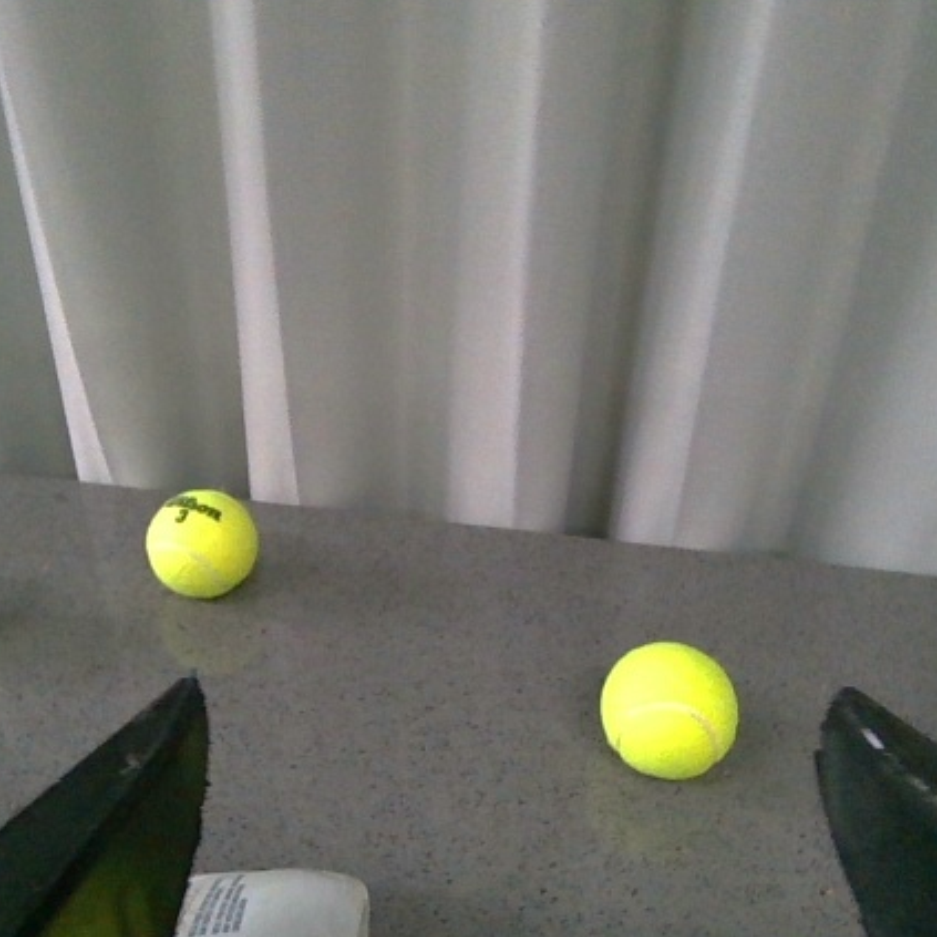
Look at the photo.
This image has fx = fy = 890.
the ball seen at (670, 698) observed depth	17 inches
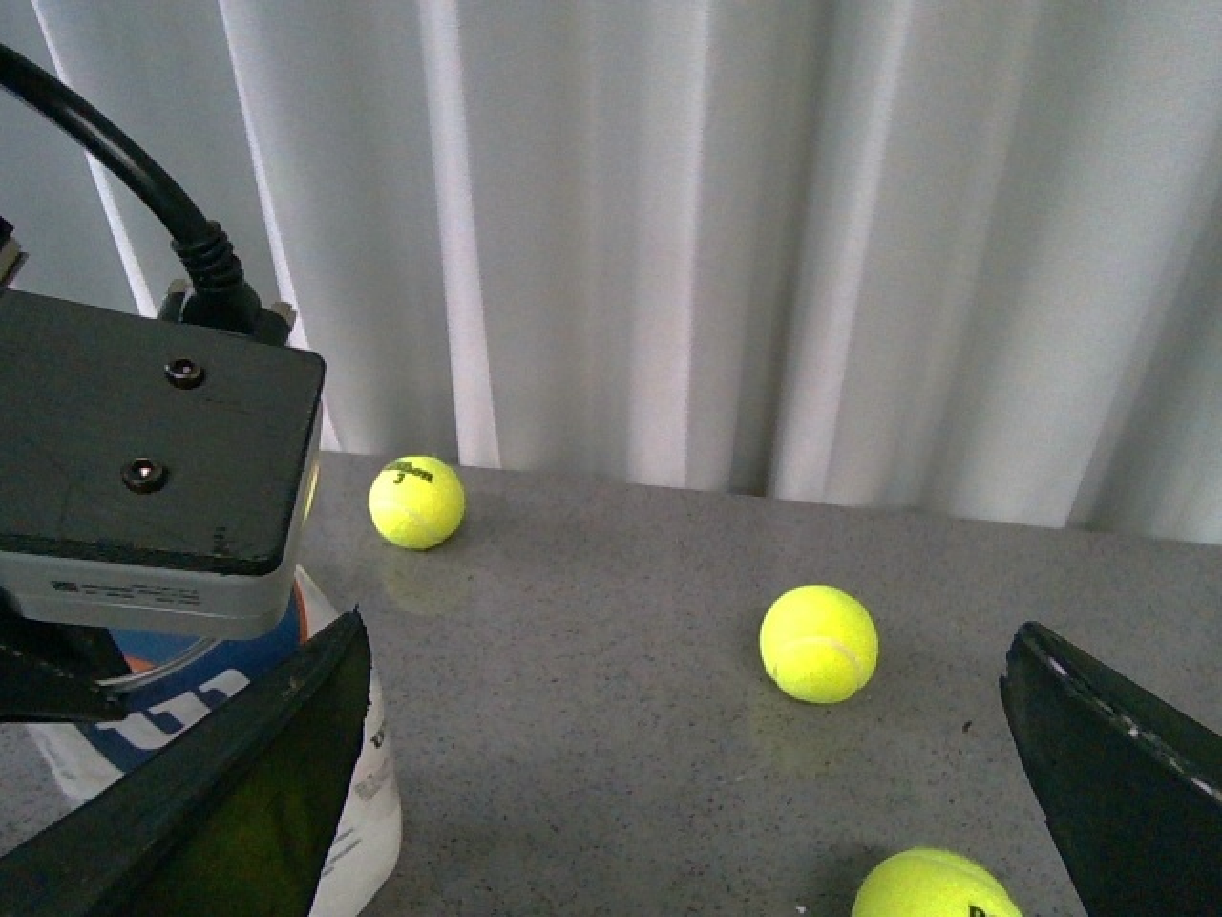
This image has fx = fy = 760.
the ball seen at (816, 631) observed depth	17 inches
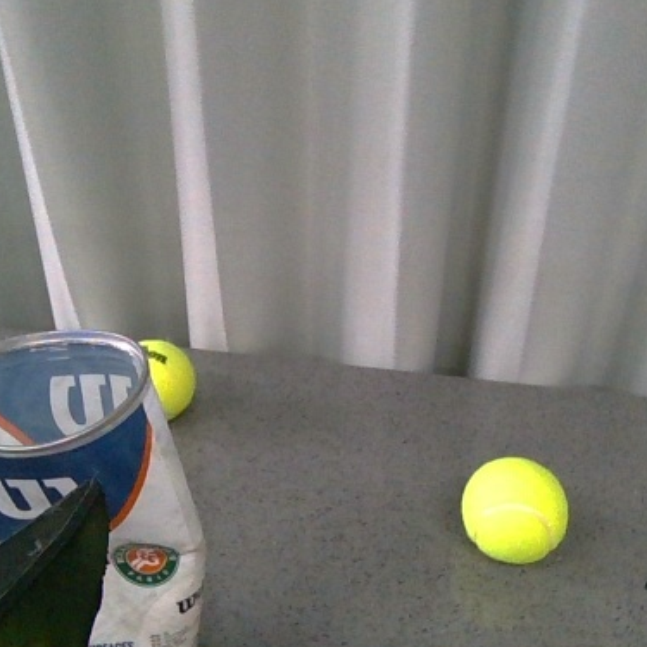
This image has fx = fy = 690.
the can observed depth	10 inches
